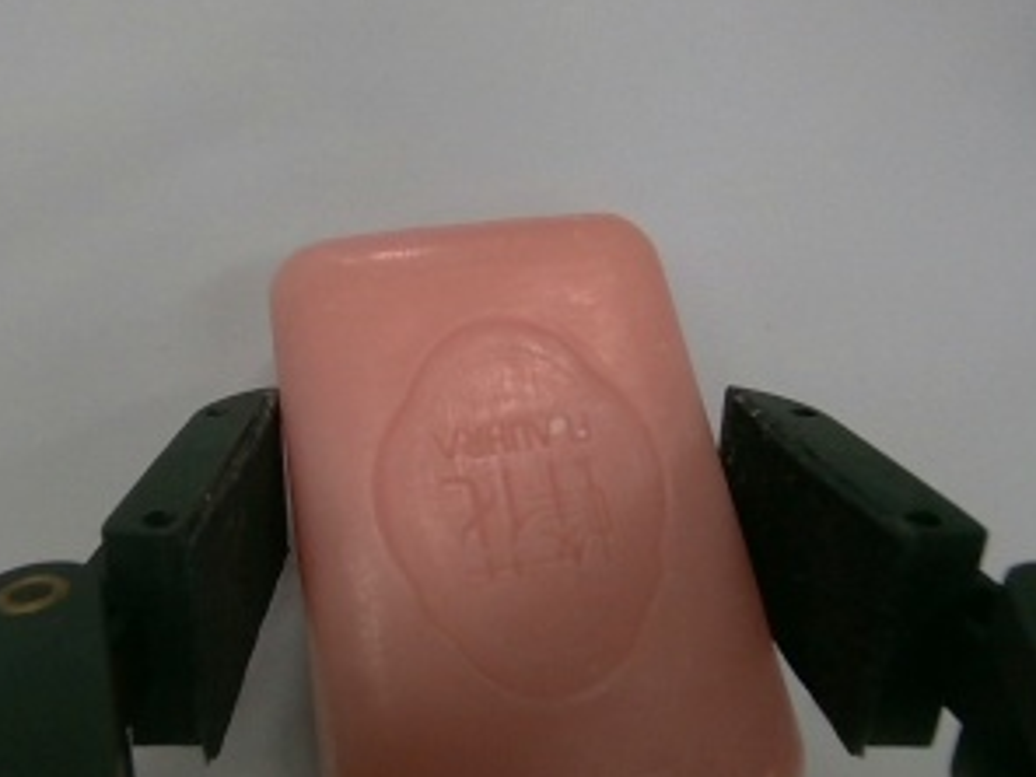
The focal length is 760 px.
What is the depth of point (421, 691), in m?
0.072
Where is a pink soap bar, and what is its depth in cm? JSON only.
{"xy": [526, 519], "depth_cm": 7.6}
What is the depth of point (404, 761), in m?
0.071
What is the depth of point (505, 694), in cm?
7.2
